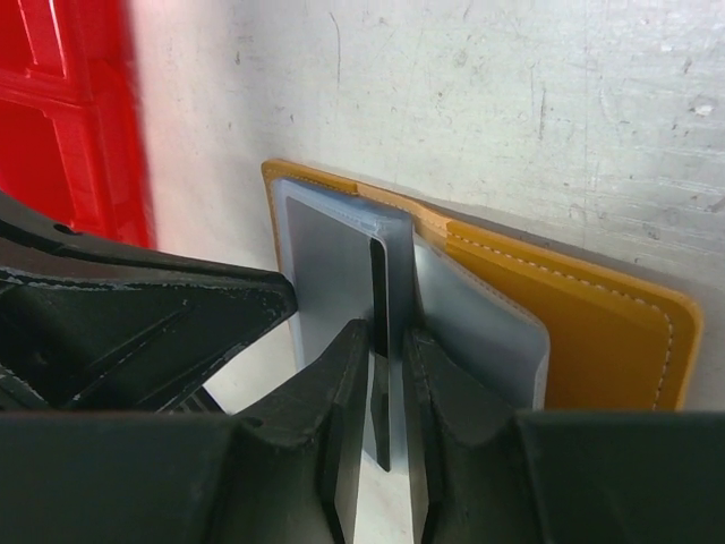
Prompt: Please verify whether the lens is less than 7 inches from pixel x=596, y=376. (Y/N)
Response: Y

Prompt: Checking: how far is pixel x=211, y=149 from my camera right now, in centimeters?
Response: It's 24.1 centimeters away.

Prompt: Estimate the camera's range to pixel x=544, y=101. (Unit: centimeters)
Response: Its depth is about 9.4 centimeters.

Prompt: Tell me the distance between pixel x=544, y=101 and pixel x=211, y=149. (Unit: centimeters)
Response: roughly 18.4 centimeters

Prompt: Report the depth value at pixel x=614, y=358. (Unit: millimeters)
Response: I'd estimate 98 millimeters.

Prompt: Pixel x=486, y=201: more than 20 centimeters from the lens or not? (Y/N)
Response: N

